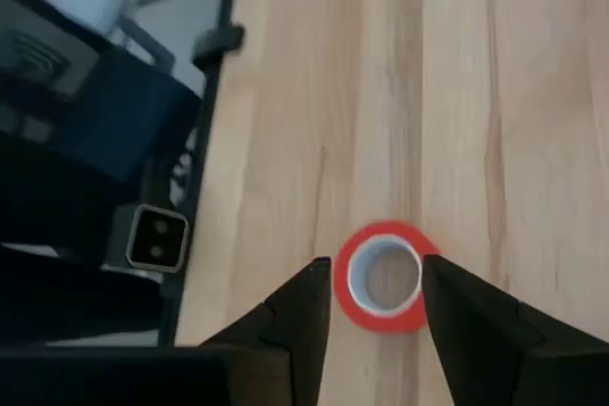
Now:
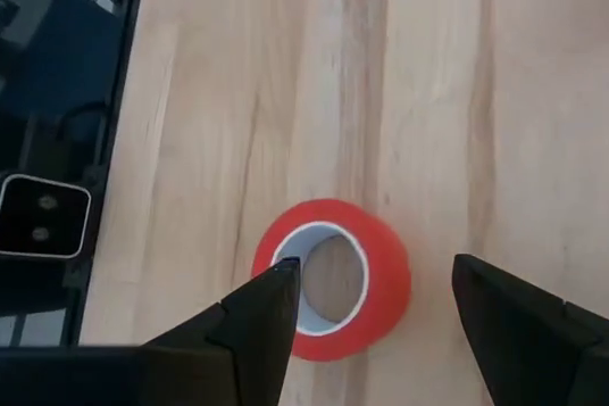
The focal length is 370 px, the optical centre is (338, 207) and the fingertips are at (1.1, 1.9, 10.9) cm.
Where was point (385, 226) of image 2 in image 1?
[428, 240]
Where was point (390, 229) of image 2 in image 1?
[431, 242]
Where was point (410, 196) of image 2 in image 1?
[445, 219]
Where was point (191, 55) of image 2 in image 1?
[268, 114]
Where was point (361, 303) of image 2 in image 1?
[416, 294]
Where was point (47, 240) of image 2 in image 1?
[159, 255]
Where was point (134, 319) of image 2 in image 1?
[224, 319]
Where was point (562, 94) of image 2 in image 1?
[550, 152]
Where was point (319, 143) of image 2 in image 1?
[375, 182]
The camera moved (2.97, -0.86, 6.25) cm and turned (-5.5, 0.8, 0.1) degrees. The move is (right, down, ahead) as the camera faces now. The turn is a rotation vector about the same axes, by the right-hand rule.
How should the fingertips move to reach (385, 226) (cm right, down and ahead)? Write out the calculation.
Same point in image 1: (428, 240)
Lens distortion: small
Corrected for the turn = (428, 240) rotated by (5.5, -0.8, -0.1) degrees = (422, 204)
Disparity in x = 422 - 385 = 37 px
Pixels from centre = 422 - 338 = 84 px
Depth = (focal length × move right - pixels from centre × move ahead) / disparity = (370 × 2.97 - 84 × 6.25) / 37 = (1098.9 - 525) / 37 = 573.9 / 37 = 15.5 cm
Right of the camera = (x - centre x) × depth / focal length = (385 - 338) × 15.5 / 370 = 2.0 cm
Down from the camera = (y - centre y) × depth / focal length = (226 - 207) × 15.5 / 370 = 0.8 cm
Offset = (right, down, depth) - fingertips = (2.0, 0.8, 15.5) - (1.1, 1.9, 10.9) = (0.9, -1.1, 4.6) cm
Between the fingers? no
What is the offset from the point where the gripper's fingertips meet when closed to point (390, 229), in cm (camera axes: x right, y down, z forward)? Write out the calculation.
Same point in image 1: (431, 242)
Lens distortion: small
Corrected for the turn = (431, 242) rotated by (5.5, -0.8, -0.1) degrees = (425, 206)
Disparity in x = 425 - 390 = 35 px
Pixels from centre = 425 - 338 = 87 px
Depth = (focal length × move right - pixels from centre × move ahead) / disparity = (370 × 2.97 - 87 × 6.25) / 35 = (1098.9 - 543.75) / 35 = 555.15 / 35 = 15.9 cm
Right of the camera = (x - centre x) × depth / focal length = (390 - 338) × 15.9 / 370 = 2.2 cm
Down from the camera = (y - centre y) × depth / focal length = (229 - 207) × 15.9 / 370 = 0.9 cm
Offset = (right, down, depth) - fingertips = (2.2, 0.9, 15.9) - (1.1, 1.9, 10.9) = (1.1, -1.0, 5.0) cm
Between the fingers? no
